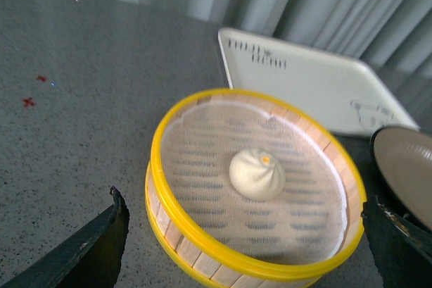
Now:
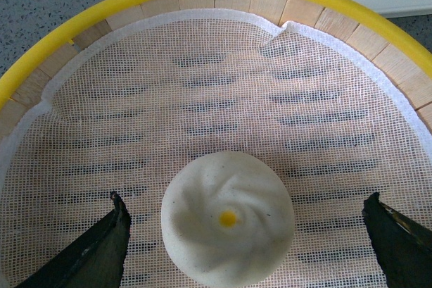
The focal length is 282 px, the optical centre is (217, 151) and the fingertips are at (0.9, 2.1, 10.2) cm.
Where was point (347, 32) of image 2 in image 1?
[296, 121]
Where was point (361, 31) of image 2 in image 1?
[301, 120]
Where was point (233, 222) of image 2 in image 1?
[267, 161]
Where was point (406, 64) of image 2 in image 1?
[317, 132]
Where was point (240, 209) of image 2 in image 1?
[269, 158]
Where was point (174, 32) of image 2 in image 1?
[229, 109]
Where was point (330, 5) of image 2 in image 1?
[290, 109]
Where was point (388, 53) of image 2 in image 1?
[310, 128]
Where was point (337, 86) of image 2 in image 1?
[292, 142]
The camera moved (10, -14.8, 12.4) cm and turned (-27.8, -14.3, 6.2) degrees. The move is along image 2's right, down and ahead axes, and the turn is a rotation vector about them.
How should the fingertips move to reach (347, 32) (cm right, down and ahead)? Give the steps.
In image 1: (296, 121)
Lens distortion: small
Corrected for the turn = (296, 121) rotated by (27.8, 14.3, -6.2) degrees = (395, -72)
Parallax in y = -72 - 32 = -104 px
Pixels from centre = -72 - 151 = -223 px
Depth = (focal length * move down - pixels from centre * move ahead) / parallax = (282 * (-14.8) - (-223) * 12.4) / (-104) = (-4173.6 - (-2765.2)) / (-104) = -1408.4 / (-104) = 13.5 cm
Right of the camera = (x - centre x) * depth / focal length = (347 - 217) * 13.5 / 282 = 6.2 cm
Down from the camera = (y - centre y) * depth / focal length = (32 - 151) * 13.5 / 282 = -5.7 cm
Offset = (right, down, depth) - fingertips = (6.2, -5.7, 13.5) - (0.9, 2.1, 10.2) = (5.3, -7.8, 3.3) cm
Between the fingers? no
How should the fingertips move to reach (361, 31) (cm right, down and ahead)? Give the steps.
In image 1: (301, 120)
Lens distortion: small
Corrected for the turn = (301, 120) rotated by (27.8, 14.3, -6.2) degrees = (403, -75)
Parallax in y = -75 - 31 = -106 px
Pixels from centre = -75 - 151 = -226 px
Depth = (focal length * move down - pixels from centre * move ahead) / parallax = (282 * (-14.8) - (-226) * 12.4) / (-106) = (-4173.6 - (-2802.4)) / (-106) = -1371.2 / (-106) = 12.9 cm
Right of the camera ~ 6.7 cm
Down from the camera ~ -5.6 cm
Offset = (right, down, depth) - fingertips = (6.7, -5.6, 12.9) - (0.9, 2.1, 10.2) = (5.8, -7.7, 2.7) cm
Between the fingers? no
